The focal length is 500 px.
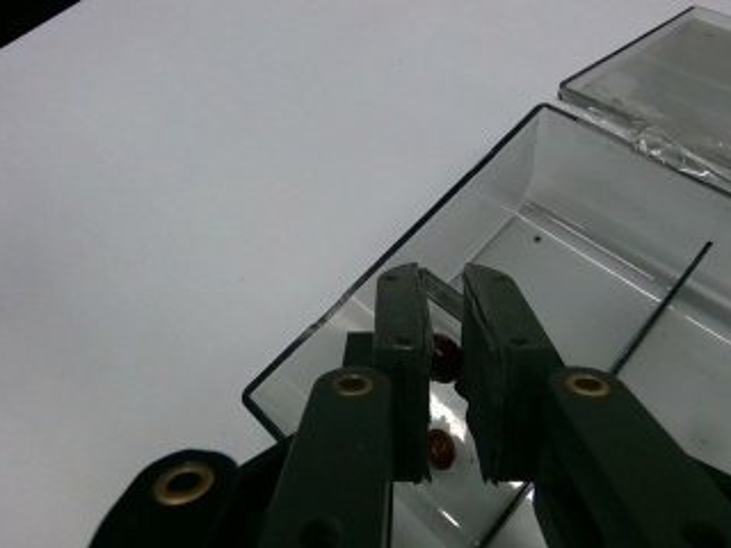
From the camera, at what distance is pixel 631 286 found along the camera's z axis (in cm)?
15.8

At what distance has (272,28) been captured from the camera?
0.902 feet

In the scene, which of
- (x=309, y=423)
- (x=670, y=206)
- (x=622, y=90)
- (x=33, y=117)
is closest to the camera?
(x=309, y=423)

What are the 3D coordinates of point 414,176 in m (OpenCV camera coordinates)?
(0.020, -0.040, 0.202)

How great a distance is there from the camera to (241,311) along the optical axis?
186 millimetres

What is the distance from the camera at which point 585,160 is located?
0.15 m

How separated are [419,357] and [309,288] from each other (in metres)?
0.11

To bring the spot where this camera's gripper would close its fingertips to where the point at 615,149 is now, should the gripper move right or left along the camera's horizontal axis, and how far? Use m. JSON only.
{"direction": "right", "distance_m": 0.056}

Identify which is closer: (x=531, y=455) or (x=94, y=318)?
(x=531, y=455)

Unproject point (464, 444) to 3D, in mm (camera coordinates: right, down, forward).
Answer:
(28, 48, 137)

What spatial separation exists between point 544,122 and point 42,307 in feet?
0.66

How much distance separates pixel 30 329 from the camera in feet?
0.66

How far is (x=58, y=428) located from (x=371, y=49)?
21.1cm

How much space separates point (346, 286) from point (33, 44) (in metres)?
0.27

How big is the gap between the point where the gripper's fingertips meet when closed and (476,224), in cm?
6.0

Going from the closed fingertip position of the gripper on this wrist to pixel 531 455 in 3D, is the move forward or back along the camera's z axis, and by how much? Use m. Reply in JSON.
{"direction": "back", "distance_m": 0.036}

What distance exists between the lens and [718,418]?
0.13m

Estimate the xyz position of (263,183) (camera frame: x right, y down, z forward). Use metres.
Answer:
(-0.043, -0.039, 0.216)

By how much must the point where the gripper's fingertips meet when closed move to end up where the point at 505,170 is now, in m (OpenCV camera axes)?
(0.028, -0.039, 0.041)

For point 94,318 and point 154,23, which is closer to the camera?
point 94,318

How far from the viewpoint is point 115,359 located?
186 millimetres

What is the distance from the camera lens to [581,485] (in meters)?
0.06

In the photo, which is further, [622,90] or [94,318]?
[94,318]

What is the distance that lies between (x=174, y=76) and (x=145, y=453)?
0.642ft

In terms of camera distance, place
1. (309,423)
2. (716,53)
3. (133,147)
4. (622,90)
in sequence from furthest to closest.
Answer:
(133,147) → (716,53) → (622,90) → (309,423)

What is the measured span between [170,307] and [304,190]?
70 millimetres

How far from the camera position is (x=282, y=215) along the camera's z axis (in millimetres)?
205
